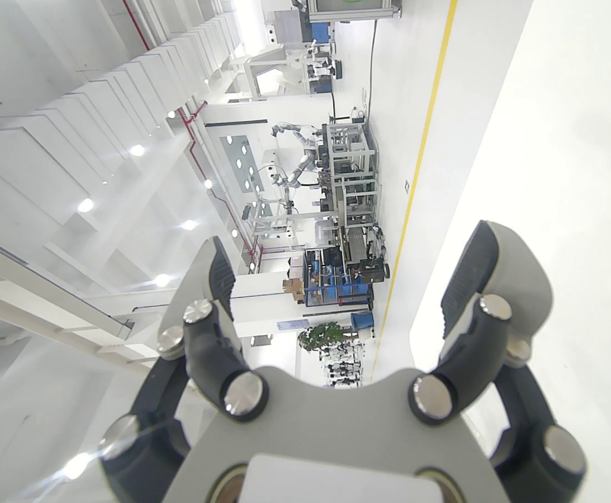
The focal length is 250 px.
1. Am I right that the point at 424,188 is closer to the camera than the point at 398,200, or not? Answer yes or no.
Yes
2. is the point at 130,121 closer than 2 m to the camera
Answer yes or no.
No
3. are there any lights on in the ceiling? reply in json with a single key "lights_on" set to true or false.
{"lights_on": true}
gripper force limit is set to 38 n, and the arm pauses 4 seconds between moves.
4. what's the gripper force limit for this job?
38 n
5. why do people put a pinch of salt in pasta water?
it seasons the pasta as it cooks so it doesn't taste bland.
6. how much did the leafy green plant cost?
i can't tell what the plant cost from a photo.
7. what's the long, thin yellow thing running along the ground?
a yellow floor line
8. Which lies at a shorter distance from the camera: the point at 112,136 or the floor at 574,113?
floor at 574,113
